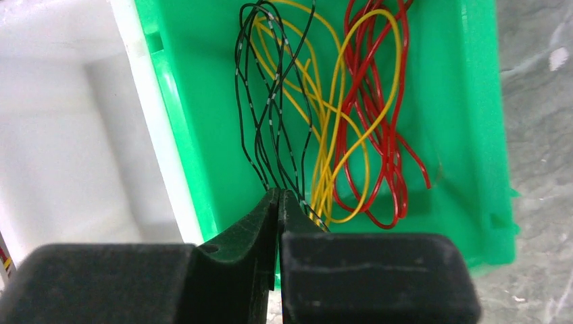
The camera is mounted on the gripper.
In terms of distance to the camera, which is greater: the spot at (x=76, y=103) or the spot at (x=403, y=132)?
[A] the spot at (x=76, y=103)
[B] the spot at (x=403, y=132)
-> A
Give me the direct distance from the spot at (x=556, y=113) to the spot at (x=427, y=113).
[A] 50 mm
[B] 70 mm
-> B
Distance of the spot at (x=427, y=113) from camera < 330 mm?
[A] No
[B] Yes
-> B
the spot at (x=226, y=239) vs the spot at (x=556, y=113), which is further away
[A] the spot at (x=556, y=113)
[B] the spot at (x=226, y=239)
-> A
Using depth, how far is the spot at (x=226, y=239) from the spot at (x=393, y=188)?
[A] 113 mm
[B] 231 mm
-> A
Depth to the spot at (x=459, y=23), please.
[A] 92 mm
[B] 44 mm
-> A
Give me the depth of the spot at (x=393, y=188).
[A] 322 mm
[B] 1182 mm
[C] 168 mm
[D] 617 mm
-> C
